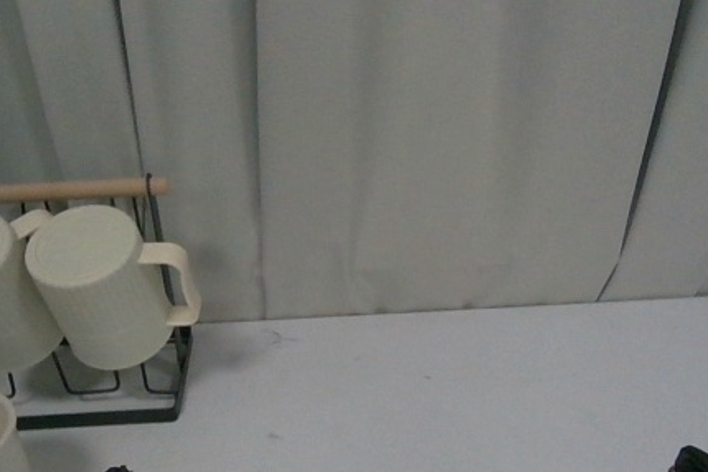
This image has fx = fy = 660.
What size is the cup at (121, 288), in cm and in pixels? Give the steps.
True span ~ 11.5 cm
Endpoints: (75, 208), (157, 350)
Apparent span = sqrt((157 - 75)**2 + (350 - 208)**2) = 164 px
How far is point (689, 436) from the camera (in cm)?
49.3
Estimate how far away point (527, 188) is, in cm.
56.7
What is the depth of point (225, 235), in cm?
57.8
